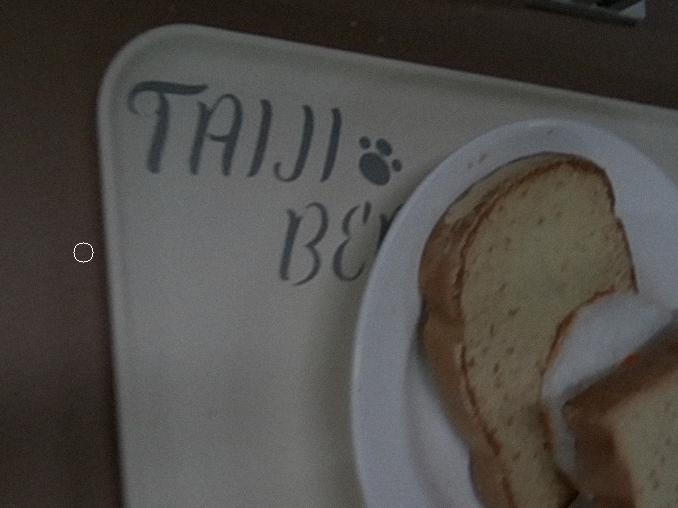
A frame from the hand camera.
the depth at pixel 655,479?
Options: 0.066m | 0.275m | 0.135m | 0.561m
0.275m
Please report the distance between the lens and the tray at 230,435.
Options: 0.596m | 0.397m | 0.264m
0.264m
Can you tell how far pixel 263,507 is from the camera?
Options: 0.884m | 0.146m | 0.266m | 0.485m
0.266m
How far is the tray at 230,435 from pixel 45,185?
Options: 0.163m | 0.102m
0.102m
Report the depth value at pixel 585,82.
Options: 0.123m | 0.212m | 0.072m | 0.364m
0.364m
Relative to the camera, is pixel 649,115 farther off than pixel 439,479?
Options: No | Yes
Yes
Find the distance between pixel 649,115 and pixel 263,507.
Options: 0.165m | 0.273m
0.273m
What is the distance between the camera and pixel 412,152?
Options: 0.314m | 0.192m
0.314m
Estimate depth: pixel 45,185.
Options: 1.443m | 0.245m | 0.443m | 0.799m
0.245m
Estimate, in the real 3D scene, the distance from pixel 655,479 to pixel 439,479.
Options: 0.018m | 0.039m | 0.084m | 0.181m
0.084m
